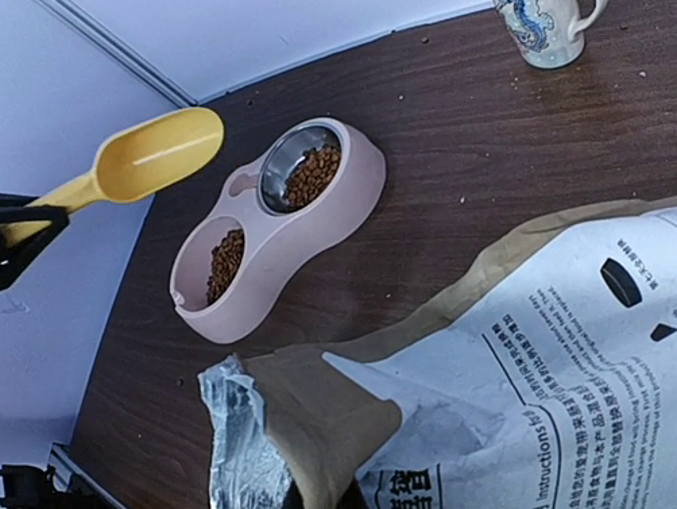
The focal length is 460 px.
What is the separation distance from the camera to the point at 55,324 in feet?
2.224

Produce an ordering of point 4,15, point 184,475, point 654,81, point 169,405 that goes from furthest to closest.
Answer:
point 4,15 → point 169,405 → point 184,475 → point 654,81

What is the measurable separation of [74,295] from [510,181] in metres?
0.710

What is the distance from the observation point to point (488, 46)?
481 mm

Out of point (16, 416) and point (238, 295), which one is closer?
point (238, 295)

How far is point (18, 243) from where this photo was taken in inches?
11.94

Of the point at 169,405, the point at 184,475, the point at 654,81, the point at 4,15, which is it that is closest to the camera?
the point at 654,81

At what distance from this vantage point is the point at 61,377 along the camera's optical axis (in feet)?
2.219

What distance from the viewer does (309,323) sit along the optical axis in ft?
1.507

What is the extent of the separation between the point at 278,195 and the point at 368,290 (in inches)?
6.62

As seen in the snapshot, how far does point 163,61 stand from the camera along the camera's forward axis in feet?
2.617

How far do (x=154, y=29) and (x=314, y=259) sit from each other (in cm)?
56.3

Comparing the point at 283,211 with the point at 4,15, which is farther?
the point at 4,15

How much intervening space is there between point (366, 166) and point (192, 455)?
0.374 meters

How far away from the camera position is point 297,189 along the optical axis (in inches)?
20.48

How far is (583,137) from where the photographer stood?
1.208ft

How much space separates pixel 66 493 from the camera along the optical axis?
481 millimetres

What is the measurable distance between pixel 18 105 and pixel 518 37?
765 mm

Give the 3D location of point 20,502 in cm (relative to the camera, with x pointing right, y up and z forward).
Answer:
(-37.0, -29.7, 39.3)

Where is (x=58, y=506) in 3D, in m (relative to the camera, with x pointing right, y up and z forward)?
(-0.350, -0.323, 0.443)

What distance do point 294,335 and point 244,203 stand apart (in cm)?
16.7

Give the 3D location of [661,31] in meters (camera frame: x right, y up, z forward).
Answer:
(0.337, 0.226, 0.352)

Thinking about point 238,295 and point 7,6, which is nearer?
point 238,295
